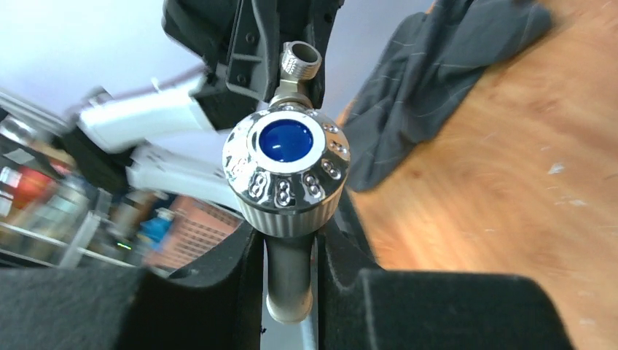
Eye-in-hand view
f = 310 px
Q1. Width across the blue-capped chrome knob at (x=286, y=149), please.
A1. 1.5 inches

